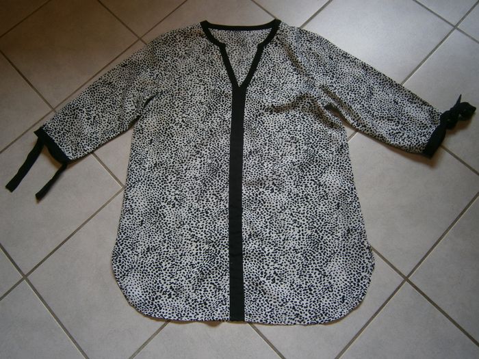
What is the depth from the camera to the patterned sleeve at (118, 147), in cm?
96.7
